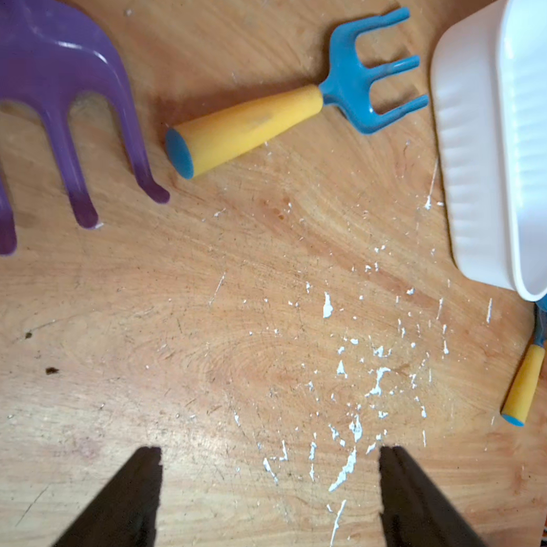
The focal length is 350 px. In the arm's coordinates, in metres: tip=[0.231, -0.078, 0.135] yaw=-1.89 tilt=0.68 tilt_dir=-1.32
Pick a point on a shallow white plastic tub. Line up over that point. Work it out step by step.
Shallow white plastic tub: pixel (542, 208)
Spot straight below the gripper: (142, 337)
Gap right in the image ≈ 0.423 m
Gap up in the image ≈ 0.069 m
Image right, in the arm's axes = (cos(yaw), sin(yaw)) = (cos(-1.89), sin(-1.89)) = (-0.314, -0.949)
Image up, in the arm's axes = (-sin(yaw), cos(yaw)) = (0.949, -0.314)
Move = gap right · image right + gap up · image up = 0.423 · (-0.314, -0.949) + 0.069 · (0.949, -0.314) = (-0.067, -0.423) m
New position = tip + move = (0.231, -0.078) + (-0.067, -0.423) = (0.164, -0.501) m
Length of the move = √((-0.067)² + (-0.423)²) = 0.428 m
Lined up before moving (within 0.02 m)? 0.428 ≥ 0.02, so no
